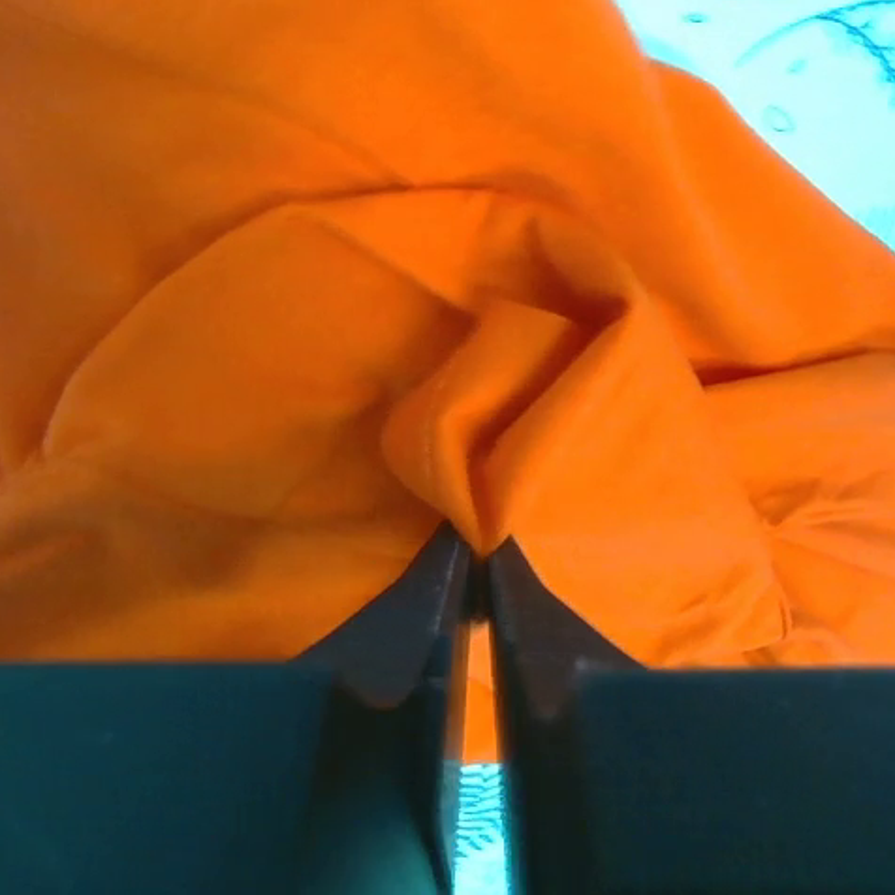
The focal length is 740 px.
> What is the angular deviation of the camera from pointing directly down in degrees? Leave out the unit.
35
